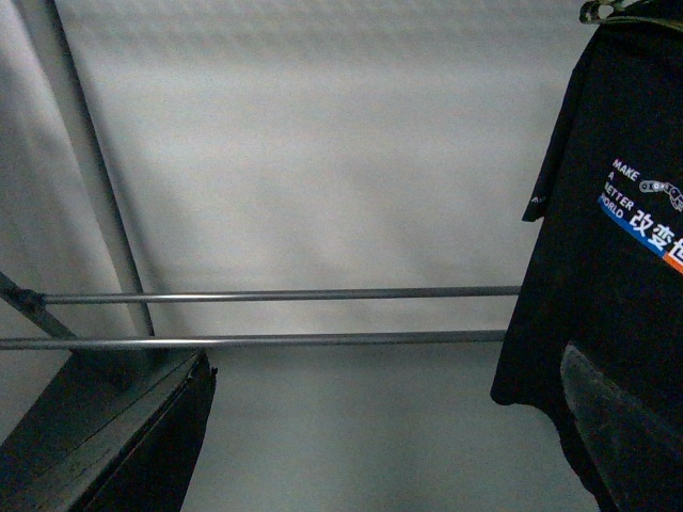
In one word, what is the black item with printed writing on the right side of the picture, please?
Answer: T-shirt
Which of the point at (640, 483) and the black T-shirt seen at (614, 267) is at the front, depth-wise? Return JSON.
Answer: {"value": "point at (640, 483)"}
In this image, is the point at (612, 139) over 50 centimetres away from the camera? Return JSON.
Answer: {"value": true}
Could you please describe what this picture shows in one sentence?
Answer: A black T-shirt with a printed design hangs at the right in front of a pale backdrop with two horizontal metal bars, with dark gripper fingers visible at the lower edges.
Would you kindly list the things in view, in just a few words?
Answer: Black T-shirt, hanger, metal bars, gripper fingers, pale backdrop
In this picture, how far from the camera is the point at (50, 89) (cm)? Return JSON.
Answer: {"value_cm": 109.3}
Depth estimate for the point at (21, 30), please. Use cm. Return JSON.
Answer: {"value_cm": 101.8}
